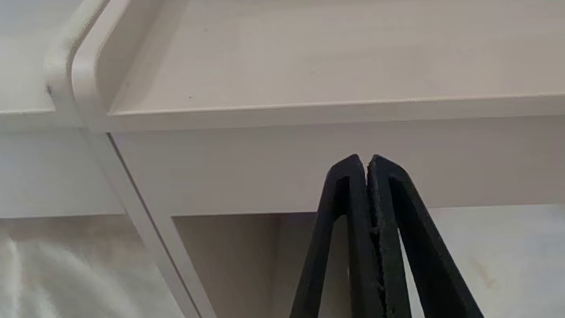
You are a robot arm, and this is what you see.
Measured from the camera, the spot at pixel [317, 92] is 0.293 meters away.
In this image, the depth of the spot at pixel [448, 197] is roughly 0.335 meters.
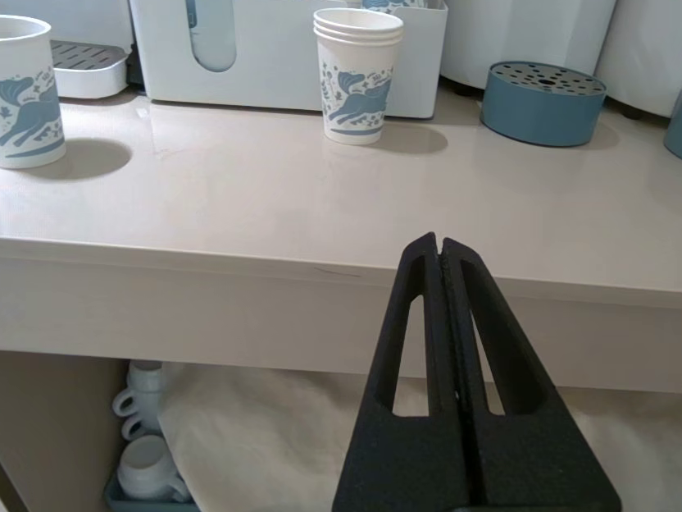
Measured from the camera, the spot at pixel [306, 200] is 0.396 meters away.
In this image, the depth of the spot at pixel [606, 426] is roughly 0.582 meters.
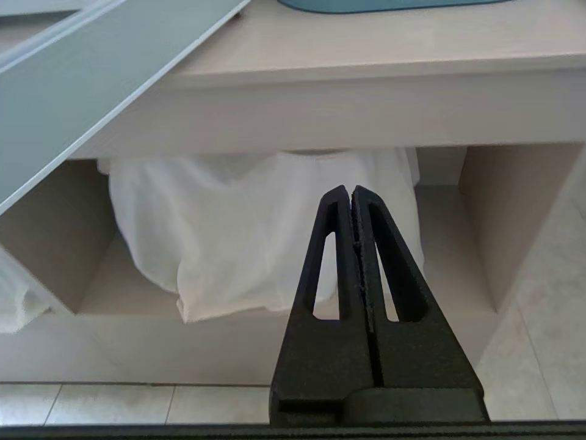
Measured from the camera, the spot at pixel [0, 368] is 1.067 meters away.
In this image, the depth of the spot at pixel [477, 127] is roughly 0.405 meters.
